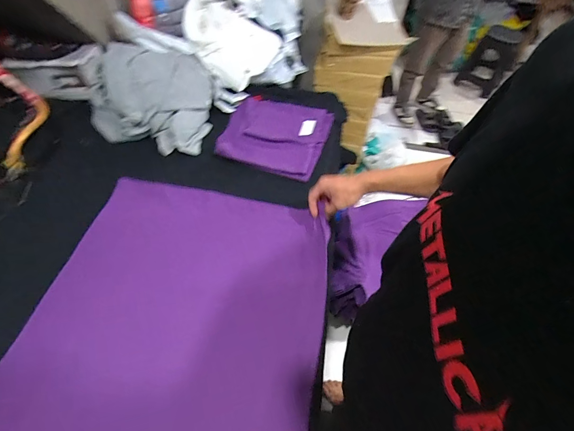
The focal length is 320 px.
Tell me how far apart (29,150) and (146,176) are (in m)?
0.266

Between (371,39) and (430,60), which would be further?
(430,60)

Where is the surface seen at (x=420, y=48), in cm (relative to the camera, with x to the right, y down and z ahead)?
(84.7, -105.7, 200.7)

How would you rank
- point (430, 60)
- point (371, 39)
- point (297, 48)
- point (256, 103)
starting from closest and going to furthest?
point (256, 103)
point (297, 48)
point (371, 39)
point (430, 60)

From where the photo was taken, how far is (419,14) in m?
1.600

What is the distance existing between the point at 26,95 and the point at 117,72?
239 millimetres

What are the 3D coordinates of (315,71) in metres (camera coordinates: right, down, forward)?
(0.130, -0.654, 1.436)

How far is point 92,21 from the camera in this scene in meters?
0.817

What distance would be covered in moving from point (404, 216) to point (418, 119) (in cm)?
153.8

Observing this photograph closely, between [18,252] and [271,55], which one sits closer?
[18,252]

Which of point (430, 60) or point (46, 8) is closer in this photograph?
point (46, 8)

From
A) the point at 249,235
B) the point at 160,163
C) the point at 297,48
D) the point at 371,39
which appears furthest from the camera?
the point at 371,39

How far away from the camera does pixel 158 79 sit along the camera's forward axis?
837 mm

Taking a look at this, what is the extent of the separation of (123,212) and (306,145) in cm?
48.7

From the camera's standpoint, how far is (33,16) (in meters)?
0.769

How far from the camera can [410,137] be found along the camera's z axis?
231.2 cm

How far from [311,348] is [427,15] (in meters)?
1.788

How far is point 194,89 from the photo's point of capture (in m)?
0.901

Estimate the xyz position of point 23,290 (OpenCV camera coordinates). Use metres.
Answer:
(-0.655, 0.185, 0.786)

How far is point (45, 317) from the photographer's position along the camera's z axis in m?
0.549

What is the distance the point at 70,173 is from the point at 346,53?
1159 mm

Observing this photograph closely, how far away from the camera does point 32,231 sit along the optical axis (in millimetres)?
784

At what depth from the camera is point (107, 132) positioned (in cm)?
84.7
